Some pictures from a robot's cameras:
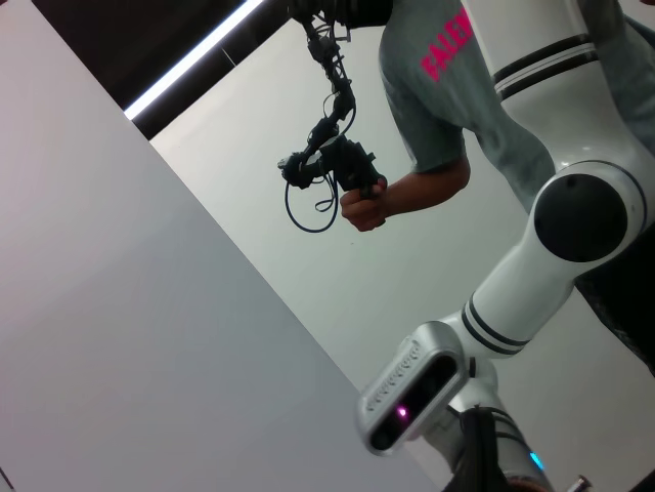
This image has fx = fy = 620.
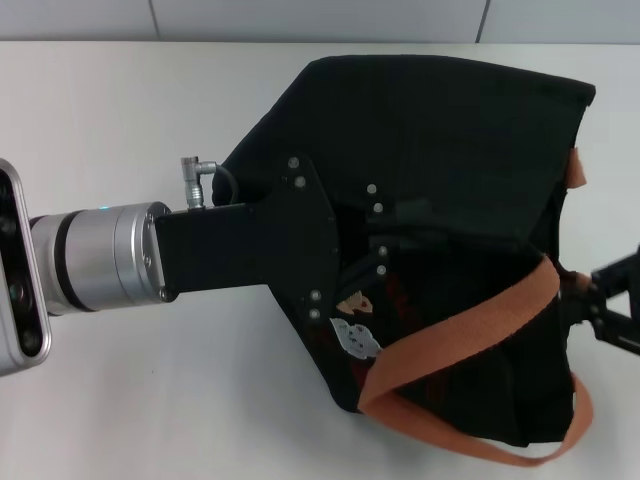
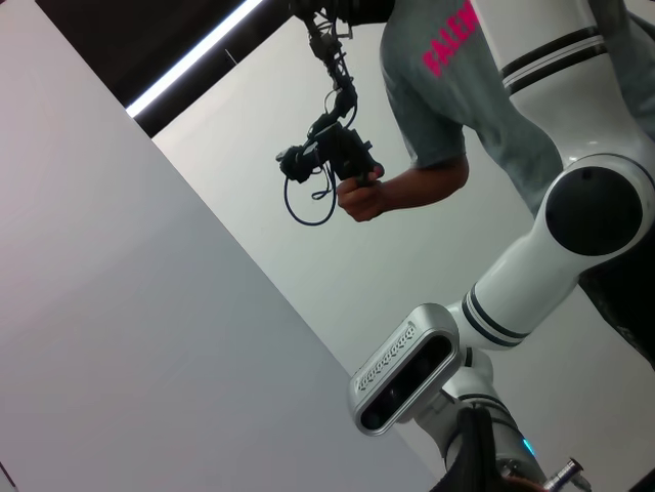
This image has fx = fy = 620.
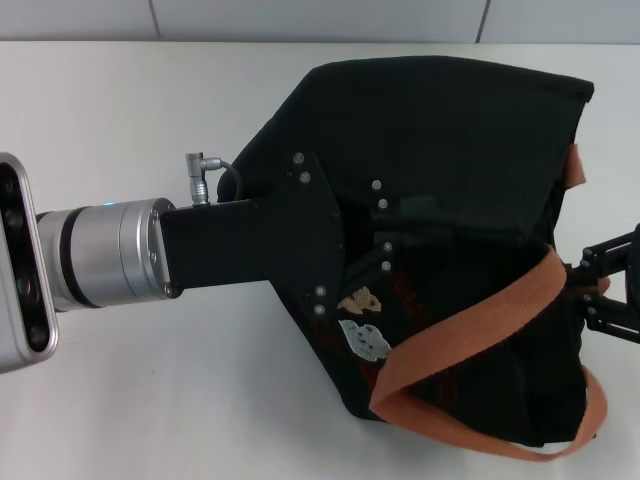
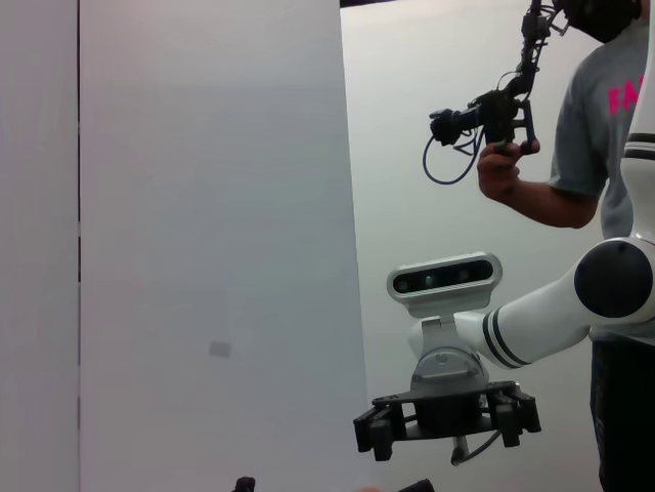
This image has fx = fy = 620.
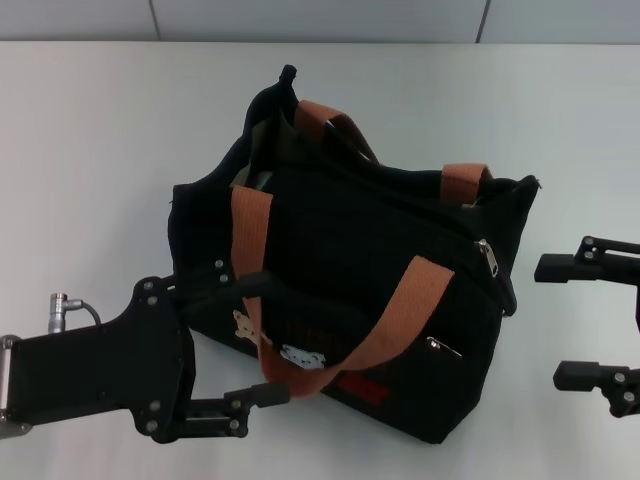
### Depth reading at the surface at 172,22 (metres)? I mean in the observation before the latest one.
0.97 metres.

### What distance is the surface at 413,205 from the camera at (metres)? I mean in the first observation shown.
1.24 metres.

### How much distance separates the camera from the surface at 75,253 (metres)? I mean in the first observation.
0.86 metres.

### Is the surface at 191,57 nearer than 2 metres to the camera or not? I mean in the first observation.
No.

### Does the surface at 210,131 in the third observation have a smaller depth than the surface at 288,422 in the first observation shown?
No.

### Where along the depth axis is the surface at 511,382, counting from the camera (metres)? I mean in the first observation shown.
2.54 metres.

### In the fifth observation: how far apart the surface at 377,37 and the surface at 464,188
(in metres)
0.88 metres.

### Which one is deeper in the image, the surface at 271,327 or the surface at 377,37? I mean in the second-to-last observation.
The surface at 377,37.

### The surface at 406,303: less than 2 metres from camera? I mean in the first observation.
No.

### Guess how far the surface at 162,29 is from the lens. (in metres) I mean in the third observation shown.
4.23 metres.

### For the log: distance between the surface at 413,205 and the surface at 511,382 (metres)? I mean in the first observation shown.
1.55 metres.

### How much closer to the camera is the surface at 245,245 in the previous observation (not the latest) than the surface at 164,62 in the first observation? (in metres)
3.38 metres.

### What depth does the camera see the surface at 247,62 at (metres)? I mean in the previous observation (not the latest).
0.95 metres.

